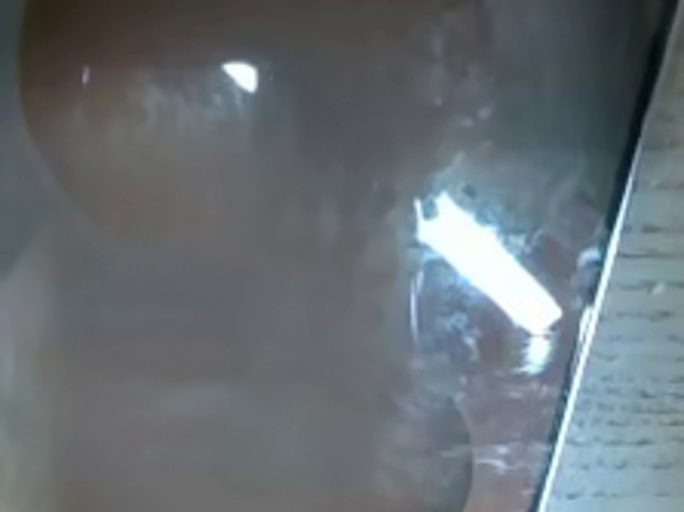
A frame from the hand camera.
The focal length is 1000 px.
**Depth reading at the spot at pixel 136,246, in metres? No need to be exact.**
Around 0.11 meters

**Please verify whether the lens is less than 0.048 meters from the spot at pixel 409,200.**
No

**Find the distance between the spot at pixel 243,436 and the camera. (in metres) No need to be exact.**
Around 0.13 meters

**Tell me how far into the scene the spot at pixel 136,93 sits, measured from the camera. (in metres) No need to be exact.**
Around 0.10 meters

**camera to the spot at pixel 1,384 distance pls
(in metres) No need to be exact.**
Around 0.12 meters

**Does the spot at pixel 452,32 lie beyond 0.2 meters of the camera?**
No

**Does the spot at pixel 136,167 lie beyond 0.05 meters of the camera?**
Yes

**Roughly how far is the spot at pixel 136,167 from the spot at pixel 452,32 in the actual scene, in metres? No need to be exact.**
Around 0.04 meters

